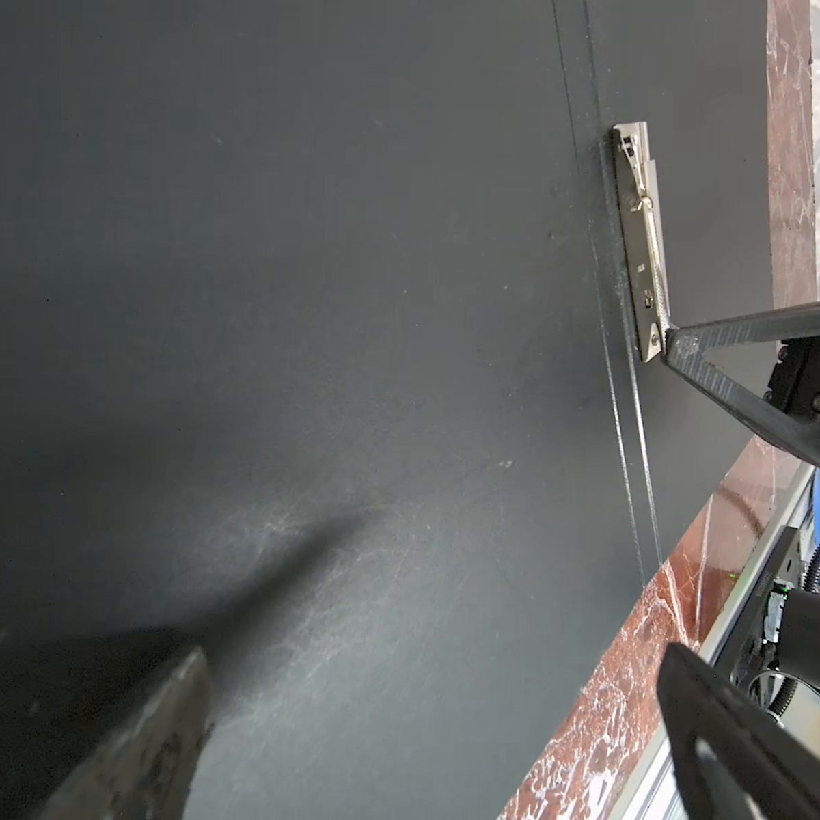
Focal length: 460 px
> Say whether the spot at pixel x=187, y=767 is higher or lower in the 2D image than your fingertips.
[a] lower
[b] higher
a
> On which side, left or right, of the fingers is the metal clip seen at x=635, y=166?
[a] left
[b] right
b
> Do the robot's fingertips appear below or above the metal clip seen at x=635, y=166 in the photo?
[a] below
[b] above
a
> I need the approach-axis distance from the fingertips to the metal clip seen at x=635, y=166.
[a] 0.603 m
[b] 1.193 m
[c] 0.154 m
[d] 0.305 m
c
